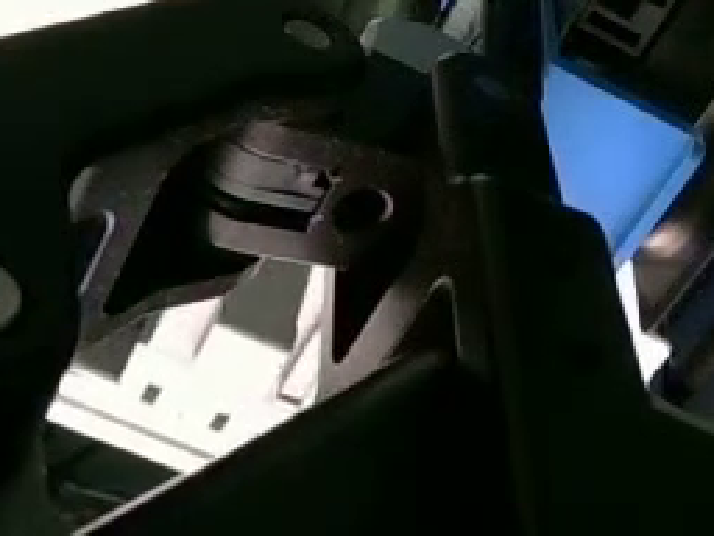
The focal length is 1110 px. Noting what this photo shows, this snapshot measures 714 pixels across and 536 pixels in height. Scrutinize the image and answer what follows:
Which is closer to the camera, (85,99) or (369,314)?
(85,99)

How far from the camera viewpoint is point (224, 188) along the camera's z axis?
0.347ft

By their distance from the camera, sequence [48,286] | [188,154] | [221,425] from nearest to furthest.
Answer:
[48,286] < [188,154] < [221,425]

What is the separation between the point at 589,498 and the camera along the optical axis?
2.78 inches

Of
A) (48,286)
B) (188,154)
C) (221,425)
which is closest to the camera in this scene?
(48,286)

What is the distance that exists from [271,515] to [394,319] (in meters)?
0.035

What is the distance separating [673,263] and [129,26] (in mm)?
72

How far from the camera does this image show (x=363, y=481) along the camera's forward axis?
0.246ft

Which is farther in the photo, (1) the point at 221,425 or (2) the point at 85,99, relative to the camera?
(1) the point at 221,425

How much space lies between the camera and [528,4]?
135 mm

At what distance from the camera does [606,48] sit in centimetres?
13.6

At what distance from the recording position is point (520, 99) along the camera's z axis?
112 mm

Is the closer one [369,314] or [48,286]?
[48,286]

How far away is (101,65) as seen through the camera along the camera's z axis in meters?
0.092

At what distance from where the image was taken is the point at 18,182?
80 mm

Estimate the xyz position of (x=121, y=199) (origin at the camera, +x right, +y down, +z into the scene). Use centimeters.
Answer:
(-1.9, -0.6, 9.4)

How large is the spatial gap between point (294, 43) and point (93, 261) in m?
0.027

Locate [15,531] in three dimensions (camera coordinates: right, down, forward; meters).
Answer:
(-0.020, 0.016, 0.073)

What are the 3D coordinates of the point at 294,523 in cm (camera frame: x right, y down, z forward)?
(-0.4, 1.5, 7.1)

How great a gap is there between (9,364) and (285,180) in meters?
0.042

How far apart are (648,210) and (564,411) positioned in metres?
0.067

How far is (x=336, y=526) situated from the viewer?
0.235ft
